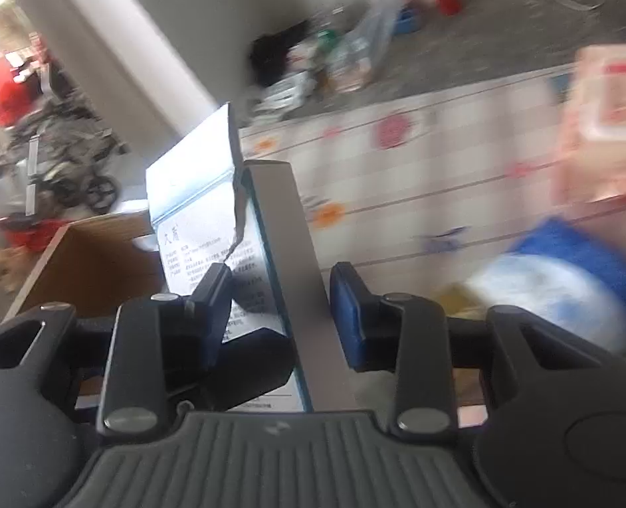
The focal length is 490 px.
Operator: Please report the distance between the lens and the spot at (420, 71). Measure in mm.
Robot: Close to 1498 mm.
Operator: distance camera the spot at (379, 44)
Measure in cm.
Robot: Maybe 165.4 cm.
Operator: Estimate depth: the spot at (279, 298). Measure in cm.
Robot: About 15.1 cm.
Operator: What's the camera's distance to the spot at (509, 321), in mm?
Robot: 89 mm.
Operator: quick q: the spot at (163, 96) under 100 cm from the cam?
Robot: No.
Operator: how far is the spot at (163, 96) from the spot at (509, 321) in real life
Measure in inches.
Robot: Around 80.6 in.
